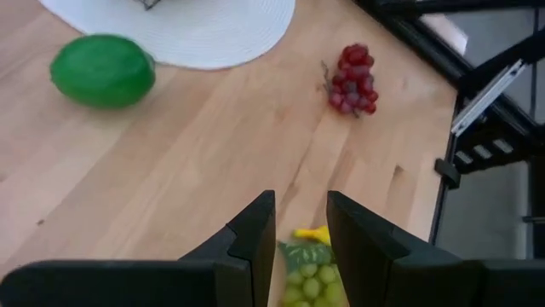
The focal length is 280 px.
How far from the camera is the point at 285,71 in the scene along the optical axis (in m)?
0.394

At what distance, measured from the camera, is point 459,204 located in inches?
64.04

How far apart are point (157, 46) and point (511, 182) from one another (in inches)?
95.33

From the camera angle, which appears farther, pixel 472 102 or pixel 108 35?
pixel 472 102

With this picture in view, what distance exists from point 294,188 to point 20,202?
0.267m

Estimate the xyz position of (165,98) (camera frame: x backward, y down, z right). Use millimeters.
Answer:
(-314, -66, -124)

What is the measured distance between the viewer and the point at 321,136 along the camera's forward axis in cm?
38.5

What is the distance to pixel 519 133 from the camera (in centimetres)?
56.4

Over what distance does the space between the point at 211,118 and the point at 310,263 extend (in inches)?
7.73

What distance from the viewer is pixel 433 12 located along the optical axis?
465 mm

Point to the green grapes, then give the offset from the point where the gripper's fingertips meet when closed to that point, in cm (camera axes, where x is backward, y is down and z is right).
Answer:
[311, 280], offset (-16.5, 10.5, 2.6)

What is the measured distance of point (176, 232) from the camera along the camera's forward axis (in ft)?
0.909

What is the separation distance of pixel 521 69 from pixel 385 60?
0.744 feet

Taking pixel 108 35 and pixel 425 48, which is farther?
pixel 425 48

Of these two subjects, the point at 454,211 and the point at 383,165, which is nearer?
the point at 383,165

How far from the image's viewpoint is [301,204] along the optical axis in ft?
1.120

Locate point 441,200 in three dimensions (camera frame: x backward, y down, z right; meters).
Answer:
(-0.441, 0.072, 0.269)

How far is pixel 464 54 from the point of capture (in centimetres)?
60.6
